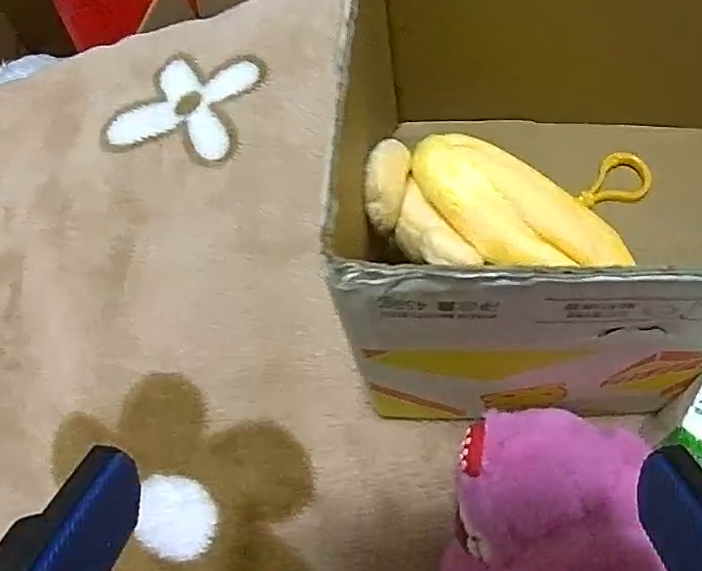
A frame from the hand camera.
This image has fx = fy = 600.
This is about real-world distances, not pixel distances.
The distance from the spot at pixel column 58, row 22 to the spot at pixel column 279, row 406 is 133.9 cm.
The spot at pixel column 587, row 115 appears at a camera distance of 25.9 cm.
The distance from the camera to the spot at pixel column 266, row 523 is 20.3 cm.
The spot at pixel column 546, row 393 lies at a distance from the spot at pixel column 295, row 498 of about 9.6 cm.
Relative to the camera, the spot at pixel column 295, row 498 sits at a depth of 20.7 cm.
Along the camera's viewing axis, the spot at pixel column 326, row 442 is 21.6 cm out.
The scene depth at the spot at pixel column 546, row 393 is 17.9 cm.
